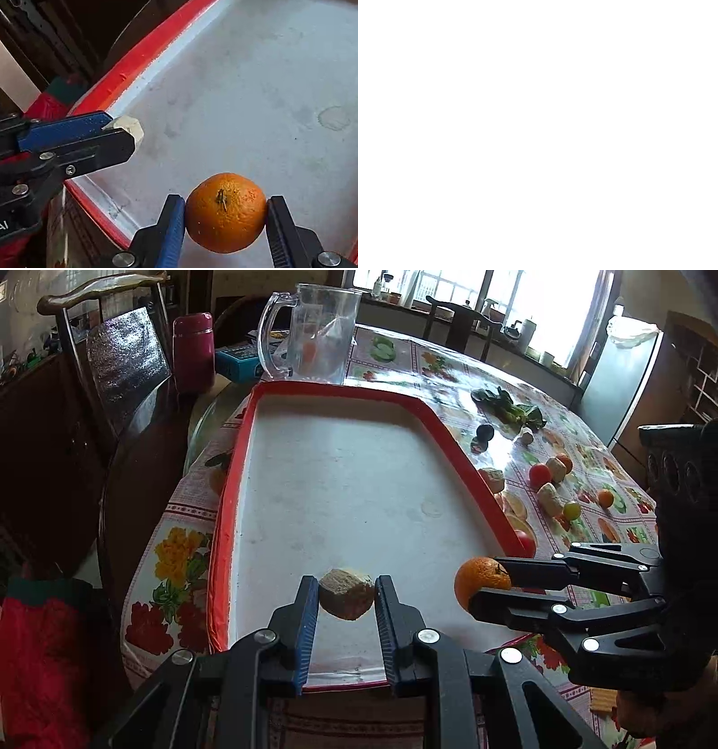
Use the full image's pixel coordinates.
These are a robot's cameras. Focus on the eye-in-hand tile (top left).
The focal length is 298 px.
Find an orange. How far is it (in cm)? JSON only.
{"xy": [225, 212], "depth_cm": 10.9}
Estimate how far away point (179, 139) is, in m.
0.200
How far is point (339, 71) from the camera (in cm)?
20.0
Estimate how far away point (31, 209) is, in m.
0.091
